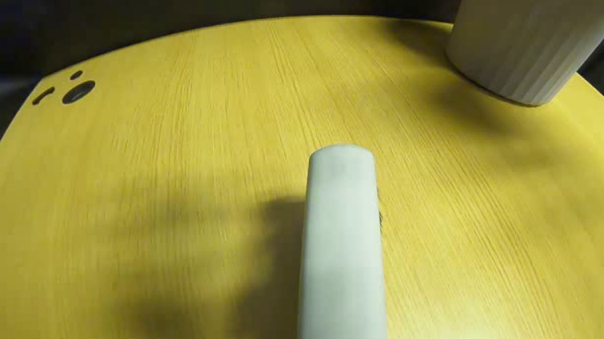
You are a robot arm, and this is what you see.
The distance from the camera to the spot at pixel (163, 276) is 7.3 inches.
In the depth comparison of the spot at pixel (518, 68) and the spot at pixel (517, 281), the closer one is the spot at pixel (517, 281).
distance from the spot at pixel (69, 246) to the spot at pixel (518, 68) is roughly 18.9 inches
In camera coordinates, the spot at pixel (471, 237) has a depth of 8.2 inches.
Straight-line distance, the spot at pixel (163, 276) to the spot at pixel (471, 237): 8.8 inches.
The spot at pixel (555, 240) appears at a camera distance of 8.0 inches.
The z-distance from the camera to the spot at pixel (218, 180) is 9.2 inches.
